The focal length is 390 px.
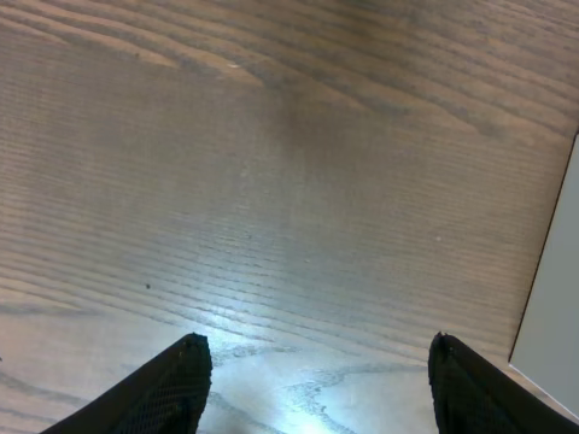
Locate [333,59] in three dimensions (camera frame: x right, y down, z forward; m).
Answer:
(0.031, -0.111, 0.275)

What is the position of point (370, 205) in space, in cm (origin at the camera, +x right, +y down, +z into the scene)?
(6.0, -0.8, 28.3)

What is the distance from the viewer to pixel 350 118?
0.278m

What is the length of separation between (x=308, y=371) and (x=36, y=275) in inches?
8.01

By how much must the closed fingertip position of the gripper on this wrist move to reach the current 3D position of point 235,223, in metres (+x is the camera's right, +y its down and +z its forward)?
(-0.043, -0.029, 0.187)

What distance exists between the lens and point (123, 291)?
11.17 inches

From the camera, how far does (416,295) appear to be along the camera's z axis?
28.8cm

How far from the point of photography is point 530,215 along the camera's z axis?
0.285 m

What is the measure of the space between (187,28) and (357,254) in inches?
7.78

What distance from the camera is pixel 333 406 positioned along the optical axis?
0.293 meters

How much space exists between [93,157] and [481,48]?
11.27 inches

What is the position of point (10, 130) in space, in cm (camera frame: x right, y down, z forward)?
(-18.8, -5.8, 27.5)

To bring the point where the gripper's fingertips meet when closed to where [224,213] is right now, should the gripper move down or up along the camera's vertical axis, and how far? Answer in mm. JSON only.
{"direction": "up", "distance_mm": 36}

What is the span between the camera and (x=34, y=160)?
0.906ft

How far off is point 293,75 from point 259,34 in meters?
0.036

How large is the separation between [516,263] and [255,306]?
0.201 meters

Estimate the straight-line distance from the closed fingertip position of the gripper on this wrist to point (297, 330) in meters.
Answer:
0.199

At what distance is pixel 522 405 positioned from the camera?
0.190 ft

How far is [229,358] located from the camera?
0.947 feet

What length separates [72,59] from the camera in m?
0.272

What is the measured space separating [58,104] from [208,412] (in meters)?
0.241

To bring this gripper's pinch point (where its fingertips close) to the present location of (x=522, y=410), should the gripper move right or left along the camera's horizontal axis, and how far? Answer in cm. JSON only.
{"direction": "right", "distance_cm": 3.0}
